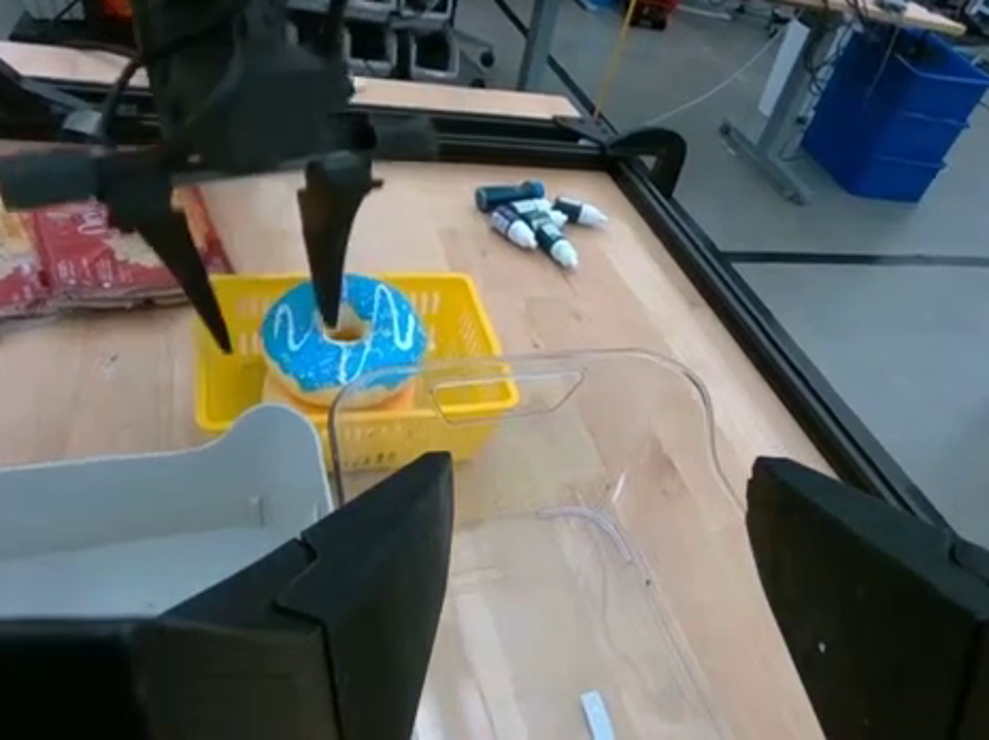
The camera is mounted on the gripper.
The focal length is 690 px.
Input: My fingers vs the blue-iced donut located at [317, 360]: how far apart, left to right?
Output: left: 11.4 centimetres
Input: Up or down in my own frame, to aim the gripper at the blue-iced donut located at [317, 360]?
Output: down
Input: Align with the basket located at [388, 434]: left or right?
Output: left
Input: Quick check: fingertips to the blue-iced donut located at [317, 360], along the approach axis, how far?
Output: 21.3 centimetres
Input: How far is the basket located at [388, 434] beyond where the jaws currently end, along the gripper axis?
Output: 20.2 centimetres
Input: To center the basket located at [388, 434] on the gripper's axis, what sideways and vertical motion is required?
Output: left: 8.0 centimetres; down: 9.5 centimetres
